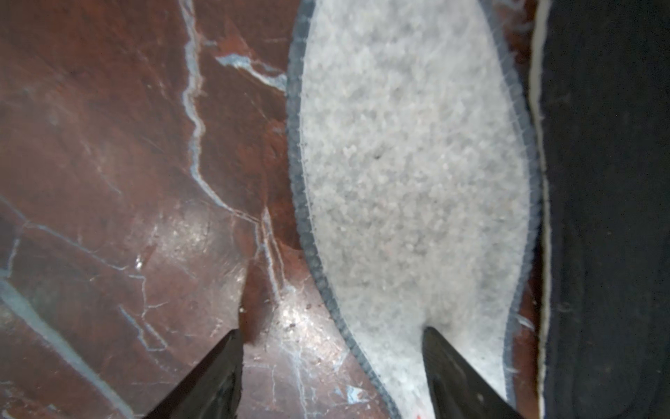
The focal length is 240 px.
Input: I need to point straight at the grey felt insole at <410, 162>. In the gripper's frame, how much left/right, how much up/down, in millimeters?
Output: right by 24 millimeters and up by 66 millimeters
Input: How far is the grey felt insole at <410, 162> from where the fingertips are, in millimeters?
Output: 71 millimeters
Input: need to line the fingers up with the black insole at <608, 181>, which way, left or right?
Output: right
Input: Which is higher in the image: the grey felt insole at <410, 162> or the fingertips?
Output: the grey felt insole at <410, 162>
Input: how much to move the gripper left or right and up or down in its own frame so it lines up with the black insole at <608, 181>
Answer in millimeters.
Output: right by 91 millimeters and up by 60 millimeters
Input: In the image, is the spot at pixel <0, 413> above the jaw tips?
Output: no
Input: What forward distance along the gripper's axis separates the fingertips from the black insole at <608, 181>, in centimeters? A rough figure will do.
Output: 1 centimeter
